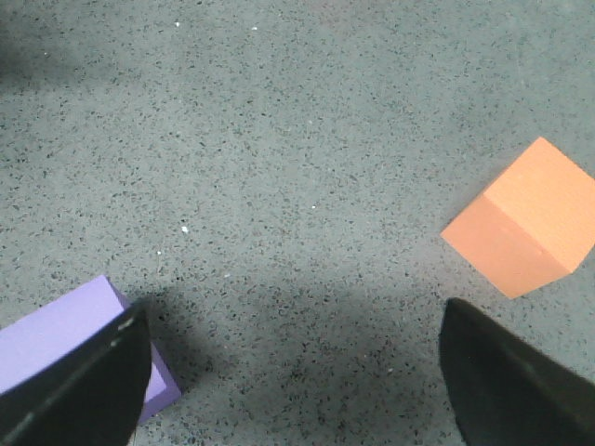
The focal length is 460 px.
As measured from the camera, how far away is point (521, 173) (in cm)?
25.9

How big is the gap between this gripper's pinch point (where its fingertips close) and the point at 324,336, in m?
0.159

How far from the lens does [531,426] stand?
0.075m

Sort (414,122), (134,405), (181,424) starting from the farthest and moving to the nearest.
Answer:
(414,122)
(181,424)
(134,405)

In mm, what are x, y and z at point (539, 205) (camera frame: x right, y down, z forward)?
(133, -3, 251)

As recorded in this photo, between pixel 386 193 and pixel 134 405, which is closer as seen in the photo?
pixel 134 405

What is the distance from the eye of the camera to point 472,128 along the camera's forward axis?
346 mm

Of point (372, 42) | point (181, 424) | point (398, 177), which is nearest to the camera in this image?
point (181, 424)

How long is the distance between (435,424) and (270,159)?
0.190m

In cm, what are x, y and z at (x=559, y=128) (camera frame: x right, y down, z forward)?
(20.4, -6.4, 35.6)

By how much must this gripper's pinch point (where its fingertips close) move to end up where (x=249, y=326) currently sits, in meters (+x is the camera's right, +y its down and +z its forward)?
(-0.029, 0.035, 0.150)

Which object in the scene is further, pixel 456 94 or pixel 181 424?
pixel 456 94

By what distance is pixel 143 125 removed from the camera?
0.311 m

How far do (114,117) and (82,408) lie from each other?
0.875 feet

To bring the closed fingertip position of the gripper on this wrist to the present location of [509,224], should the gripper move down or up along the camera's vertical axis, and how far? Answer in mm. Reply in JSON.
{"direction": "up", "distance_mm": 25}

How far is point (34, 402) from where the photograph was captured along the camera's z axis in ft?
0.237

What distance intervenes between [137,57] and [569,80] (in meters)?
0.342

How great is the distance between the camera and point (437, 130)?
1.119 ft

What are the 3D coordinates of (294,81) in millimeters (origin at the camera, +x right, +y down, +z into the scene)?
(0, -98, 343)

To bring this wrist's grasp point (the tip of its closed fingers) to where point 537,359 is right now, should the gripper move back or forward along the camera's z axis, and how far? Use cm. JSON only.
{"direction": "back", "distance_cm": 3.2}

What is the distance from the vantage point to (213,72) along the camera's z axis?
337 millimetres

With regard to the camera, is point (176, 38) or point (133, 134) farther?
point (176, 38)

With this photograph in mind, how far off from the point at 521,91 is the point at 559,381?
13.52 inches

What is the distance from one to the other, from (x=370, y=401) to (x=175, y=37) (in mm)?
285

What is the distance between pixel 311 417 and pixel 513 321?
0.139 m

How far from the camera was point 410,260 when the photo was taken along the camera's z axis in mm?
296

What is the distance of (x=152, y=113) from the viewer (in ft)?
1.037
